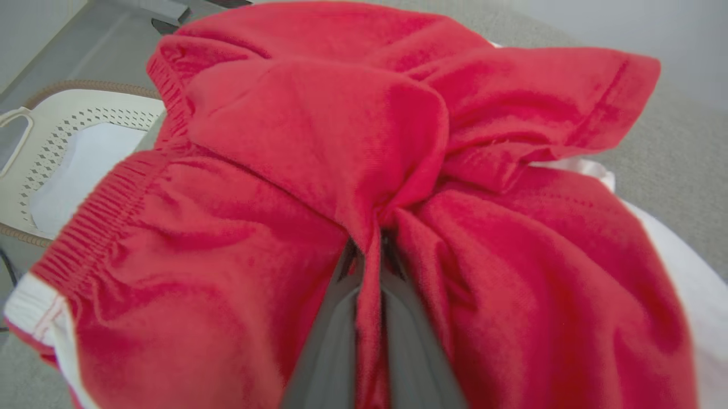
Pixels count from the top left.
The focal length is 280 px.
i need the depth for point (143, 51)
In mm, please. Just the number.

577

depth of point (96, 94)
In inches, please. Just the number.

16.1

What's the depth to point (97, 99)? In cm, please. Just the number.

41.7

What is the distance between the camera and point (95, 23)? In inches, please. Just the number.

22.2

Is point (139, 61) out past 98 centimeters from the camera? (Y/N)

N

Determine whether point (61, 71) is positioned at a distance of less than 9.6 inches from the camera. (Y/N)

N

